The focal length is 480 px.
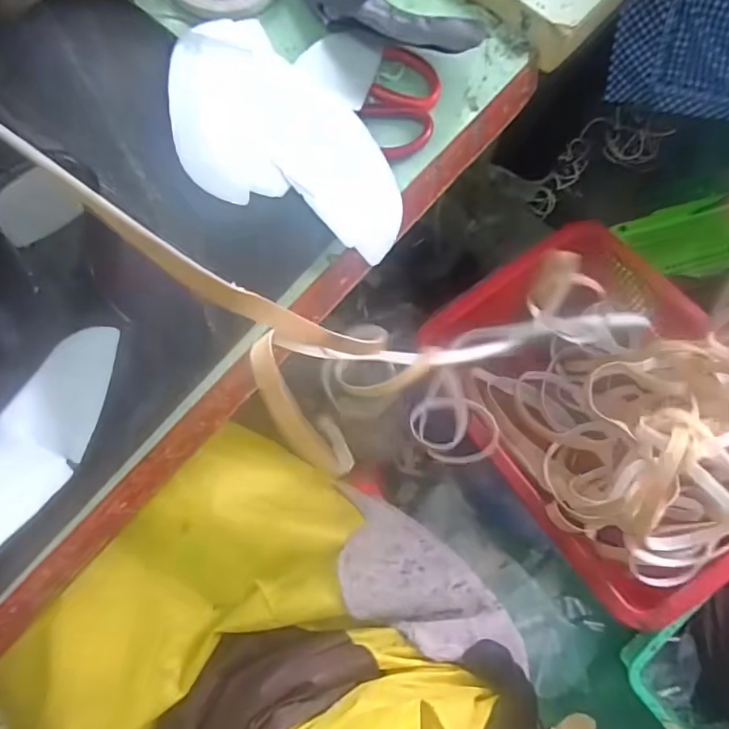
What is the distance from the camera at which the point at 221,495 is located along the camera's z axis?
0.369m

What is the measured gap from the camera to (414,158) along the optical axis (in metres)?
0.386

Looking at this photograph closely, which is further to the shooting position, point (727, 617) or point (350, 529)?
point (727, 617)

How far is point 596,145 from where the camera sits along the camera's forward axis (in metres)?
1.272

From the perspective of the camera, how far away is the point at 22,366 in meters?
0.305

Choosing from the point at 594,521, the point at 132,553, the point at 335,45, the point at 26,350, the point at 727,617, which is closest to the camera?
the point at 26,350

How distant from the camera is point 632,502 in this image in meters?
0.442

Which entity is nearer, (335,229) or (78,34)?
(335,229)

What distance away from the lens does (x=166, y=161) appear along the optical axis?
352 mm

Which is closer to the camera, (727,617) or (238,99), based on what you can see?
(238,99)

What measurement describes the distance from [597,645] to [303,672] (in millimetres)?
907

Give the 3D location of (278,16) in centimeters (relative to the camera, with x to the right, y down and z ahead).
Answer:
(-7.3, -29.5, 41.8)

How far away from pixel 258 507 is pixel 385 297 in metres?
0.795

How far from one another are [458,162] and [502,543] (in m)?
0.834

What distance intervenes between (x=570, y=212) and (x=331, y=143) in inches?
40.56

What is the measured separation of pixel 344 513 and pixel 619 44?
730mm

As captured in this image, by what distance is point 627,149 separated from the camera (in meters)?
1.269

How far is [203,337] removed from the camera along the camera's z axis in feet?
1.064

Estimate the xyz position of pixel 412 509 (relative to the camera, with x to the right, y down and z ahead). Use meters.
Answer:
(0.102, 0.310, 1.026)

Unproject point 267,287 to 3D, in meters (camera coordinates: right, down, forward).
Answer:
(-0.070, -0.055, 0.345)

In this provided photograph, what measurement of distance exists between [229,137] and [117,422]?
216 millimetres

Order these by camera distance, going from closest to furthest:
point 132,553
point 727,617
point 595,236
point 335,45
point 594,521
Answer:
point 132,553 → point 335,45 → point 594,521 → point 595,236 → point 727,617

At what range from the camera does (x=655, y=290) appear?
592mm
